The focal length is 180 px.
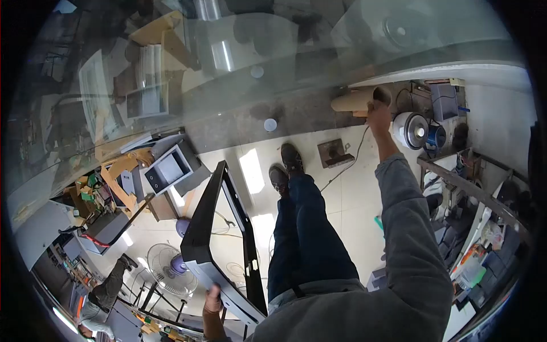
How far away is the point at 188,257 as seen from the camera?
33.6 centimetres

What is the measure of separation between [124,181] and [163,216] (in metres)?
0.436

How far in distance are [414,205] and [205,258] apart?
0.433 m

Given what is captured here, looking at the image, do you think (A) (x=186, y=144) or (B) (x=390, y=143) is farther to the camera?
(A) (x=186, y=144)

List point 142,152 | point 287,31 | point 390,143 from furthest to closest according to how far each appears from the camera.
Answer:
point 142,152 → point 287,31 → point 390,143

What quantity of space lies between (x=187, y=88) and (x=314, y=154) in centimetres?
91.4

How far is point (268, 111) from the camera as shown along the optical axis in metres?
0.996

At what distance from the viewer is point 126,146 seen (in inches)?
29.88

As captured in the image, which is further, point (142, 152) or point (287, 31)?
point (142, 152)

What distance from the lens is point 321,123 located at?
1035 millimetres

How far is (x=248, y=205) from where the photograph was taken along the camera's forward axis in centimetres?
118.3

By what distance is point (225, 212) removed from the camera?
1.215 meters

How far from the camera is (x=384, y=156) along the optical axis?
1.340ft

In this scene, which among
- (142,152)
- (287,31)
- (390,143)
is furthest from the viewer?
(142,152)

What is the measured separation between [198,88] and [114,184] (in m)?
1.074

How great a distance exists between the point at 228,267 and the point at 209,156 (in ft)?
3.435

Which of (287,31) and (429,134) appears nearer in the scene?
(287,31)

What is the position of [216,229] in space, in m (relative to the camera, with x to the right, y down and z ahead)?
(-0.443, 0.488, 1.240)

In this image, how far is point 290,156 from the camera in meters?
1.041

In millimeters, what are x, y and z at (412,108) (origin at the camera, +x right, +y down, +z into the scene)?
(1009, -415, 942)

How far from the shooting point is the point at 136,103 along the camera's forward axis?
2.784 ft

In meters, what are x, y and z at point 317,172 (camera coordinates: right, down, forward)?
(0.275, 0.047, 1.113)

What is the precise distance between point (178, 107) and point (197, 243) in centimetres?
94.3
